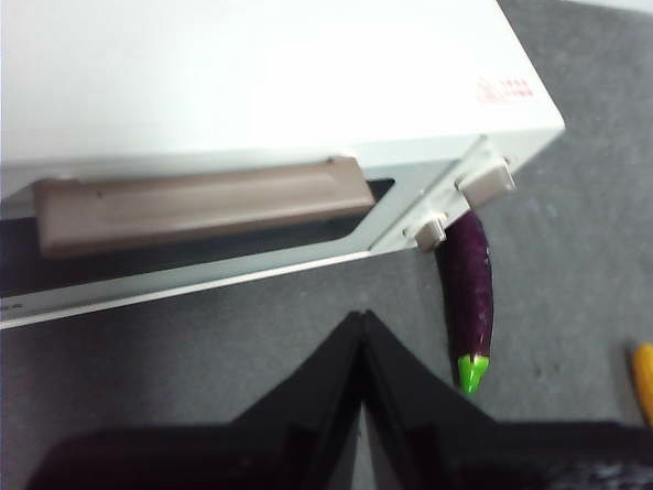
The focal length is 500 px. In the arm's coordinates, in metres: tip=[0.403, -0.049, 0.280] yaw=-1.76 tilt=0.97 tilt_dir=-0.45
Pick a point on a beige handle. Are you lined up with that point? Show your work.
Beige handle: pixel (199, 205)
Where the gripper would land if lowered vertically: (220, 471)
Gap right in the image ≈ -0.045 m
Gap up in the image ≈ 0.077 m
Image right, in the arm's axes = (cos(yaw), sin(yaw)) = (cos(-1.76), sin(-1.76)) = (-0.188, -0.982)
Image up, in the arm's axes = (-sin(yaw), cos(yaw)) = (0.982, -0.188)
Move = gap right × image right + gap up × image up = -0.045 × (-0.188, -0.982) + 0.077 × (0.982, -0.188) = (0.084, 0.030) m
New position = tip + move = (0.403, -0.049) + (0.084, 0.030) = (0.487, -0.019) m
Distance to move = √(0.084² + 0.030²) = 0.089 m
Lined up (within 0.02 m)? 0.089 ≥ 0.02, so no
